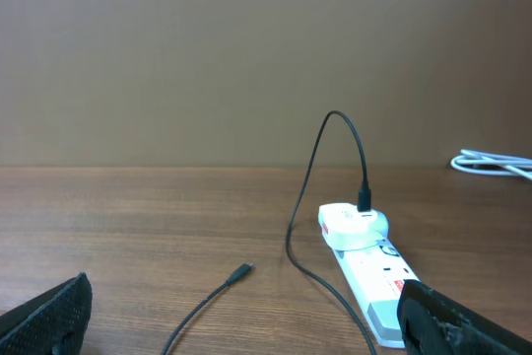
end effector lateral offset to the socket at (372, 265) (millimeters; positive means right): +130
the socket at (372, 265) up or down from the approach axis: down
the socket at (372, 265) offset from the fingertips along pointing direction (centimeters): 18.9
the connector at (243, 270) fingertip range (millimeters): 276
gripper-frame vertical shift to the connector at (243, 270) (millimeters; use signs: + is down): +176
